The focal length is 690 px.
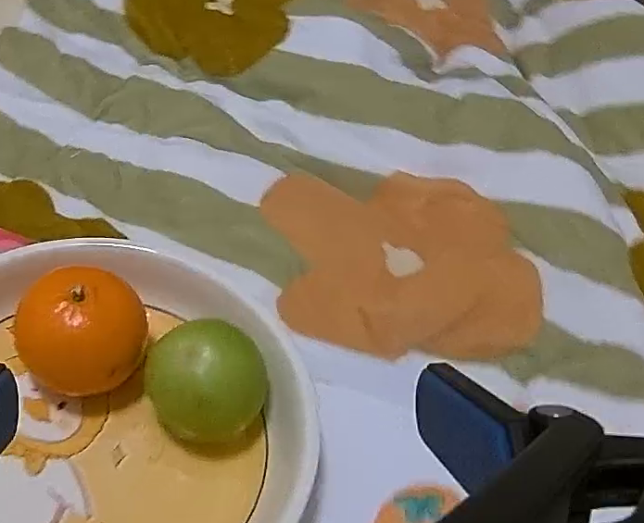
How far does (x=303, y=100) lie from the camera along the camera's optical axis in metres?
0.773

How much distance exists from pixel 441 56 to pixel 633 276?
417 mm

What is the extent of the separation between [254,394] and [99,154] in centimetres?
50.1

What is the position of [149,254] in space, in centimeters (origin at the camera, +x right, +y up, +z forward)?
(-8.5, 0.3, 33.5)

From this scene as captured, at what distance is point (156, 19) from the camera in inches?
34.31

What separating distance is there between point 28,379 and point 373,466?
16.9 centimetres

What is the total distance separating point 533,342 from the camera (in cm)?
60.3

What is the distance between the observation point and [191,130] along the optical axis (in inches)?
29.14

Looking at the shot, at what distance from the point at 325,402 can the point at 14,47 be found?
68.1 cm

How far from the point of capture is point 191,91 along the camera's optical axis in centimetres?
78.7

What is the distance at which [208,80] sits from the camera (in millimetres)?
814

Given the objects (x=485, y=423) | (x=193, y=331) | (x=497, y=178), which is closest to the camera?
(x=485, y=423)

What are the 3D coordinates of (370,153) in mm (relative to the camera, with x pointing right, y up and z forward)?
(53, 115, 735)

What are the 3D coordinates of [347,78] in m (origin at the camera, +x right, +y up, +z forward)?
(0.033, 0.209, 0.774)

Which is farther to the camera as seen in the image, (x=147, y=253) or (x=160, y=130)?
(x=160, y=130)

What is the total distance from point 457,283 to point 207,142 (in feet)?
1.004

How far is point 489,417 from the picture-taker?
11.1 cm

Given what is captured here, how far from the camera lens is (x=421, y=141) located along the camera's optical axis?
744 millimetres

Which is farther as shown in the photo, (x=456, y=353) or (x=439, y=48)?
(x=439, y=48)

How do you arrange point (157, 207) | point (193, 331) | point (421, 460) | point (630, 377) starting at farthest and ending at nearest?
point (157, 207) > point (630, 377) > point (421, 460) > point (193, 331)

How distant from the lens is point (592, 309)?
0.628 m

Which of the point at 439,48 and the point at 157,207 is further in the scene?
the point at 439,48

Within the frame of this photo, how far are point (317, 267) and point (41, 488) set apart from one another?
38.7 cm
